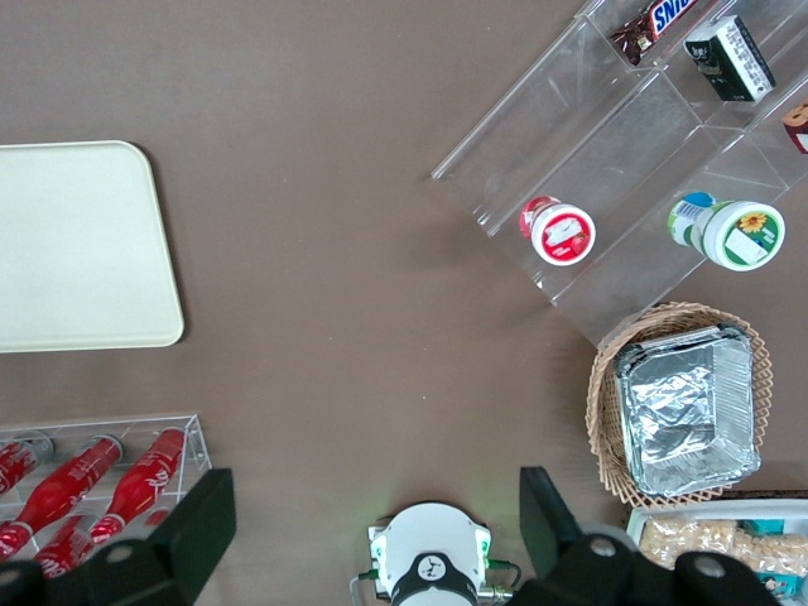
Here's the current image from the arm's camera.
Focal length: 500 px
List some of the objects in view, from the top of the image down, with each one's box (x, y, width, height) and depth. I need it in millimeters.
1. clear plastic organizer: [432, 0, 376, 345]; 574 mm
2. white red jar: [519, 196, 77, 70]; 428 mm
3. wicker basket: [586, 303, 187, 205]; 661 mm
4. silver foil package: [615, 323, 145, 174]; 608 mm

